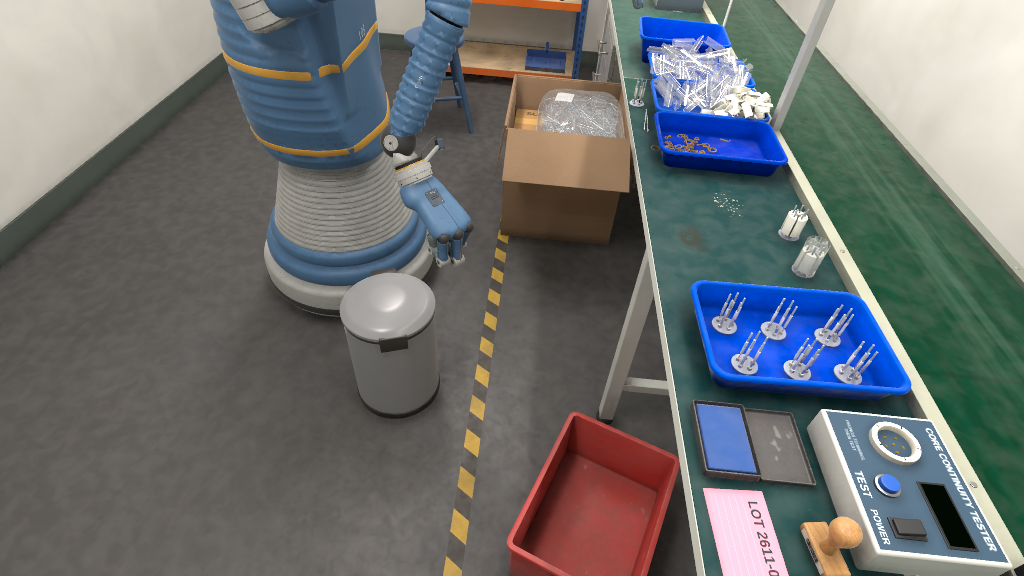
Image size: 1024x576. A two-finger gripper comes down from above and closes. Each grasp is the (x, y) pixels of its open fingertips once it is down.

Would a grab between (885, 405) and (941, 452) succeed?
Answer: No

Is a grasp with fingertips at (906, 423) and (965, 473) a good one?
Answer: No

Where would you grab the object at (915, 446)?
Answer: [[864, 421], [923, 469]]

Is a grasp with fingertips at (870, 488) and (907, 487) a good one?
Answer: Yes

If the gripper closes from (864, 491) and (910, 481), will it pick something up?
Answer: Yes

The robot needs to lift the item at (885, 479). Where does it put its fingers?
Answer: [[868, 487], [906, 485]]

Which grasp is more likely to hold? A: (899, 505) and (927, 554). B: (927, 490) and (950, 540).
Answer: A

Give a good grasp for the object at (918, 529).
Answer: [[901, 511], [917, 547]]

